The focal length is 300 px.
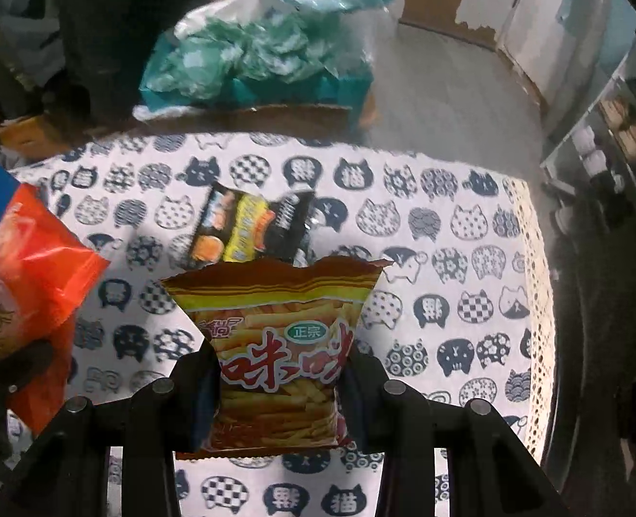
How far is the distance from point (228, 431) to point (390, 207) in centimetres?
25.1

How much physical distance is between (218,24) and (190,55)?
0.249 feet

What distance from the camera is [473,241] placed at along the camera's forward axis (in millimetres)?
286

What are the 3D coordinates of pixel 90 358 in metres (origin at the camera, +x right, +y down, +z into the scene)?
(-0.217, 0.099, 0.215)

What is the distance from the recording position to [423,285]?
10.87 inches

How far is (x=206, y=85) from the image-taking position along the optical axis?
0.30m

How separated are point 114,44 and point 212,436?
47.2 centimetres

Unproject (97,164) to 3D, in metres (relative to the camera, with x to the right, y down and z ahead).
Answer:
(-0.258, -0.114, 0.270)

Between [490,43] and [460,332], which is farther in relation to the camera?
[490,43]

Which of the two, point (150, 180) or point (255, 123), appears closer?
point (150, 180)

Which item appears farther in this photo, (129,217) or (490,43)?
(490,43)

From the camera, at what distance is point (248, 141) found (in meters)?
0.29

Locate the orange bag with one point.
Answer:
(20, 292)

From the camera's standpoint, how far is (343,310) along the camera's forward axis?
0.10 metres

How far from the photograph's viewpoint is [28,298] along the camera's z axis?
86 millimetres

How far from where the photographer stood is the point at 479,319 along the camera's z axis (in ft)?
0.86

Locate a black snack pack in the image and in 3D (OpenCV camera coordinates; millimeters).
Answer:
[253, 229], at (-51, -23, 232)

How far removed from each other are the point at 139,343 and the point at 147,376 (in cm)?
3.2

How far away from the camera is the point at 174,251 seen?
0.870 ft
